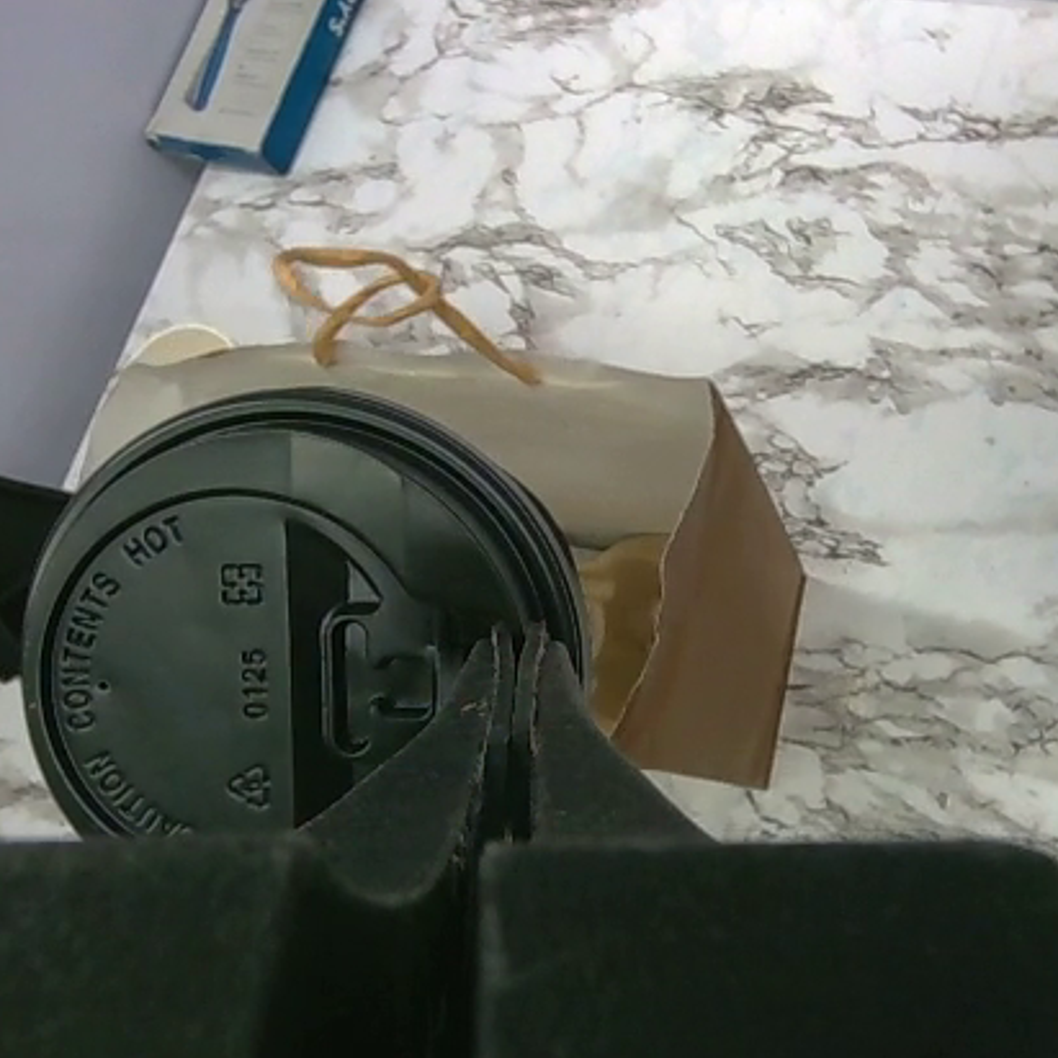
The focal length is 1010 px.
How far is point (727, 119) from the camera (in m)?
0.610
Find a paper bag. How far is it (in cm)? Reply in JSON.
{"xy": [624, 451], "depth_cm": 32.1}
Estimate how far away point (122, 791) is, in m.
0.155
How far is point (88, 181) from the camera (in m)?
0.710
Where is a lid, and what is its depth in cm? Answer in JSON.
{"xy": [269, 585], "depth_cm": 14.7}
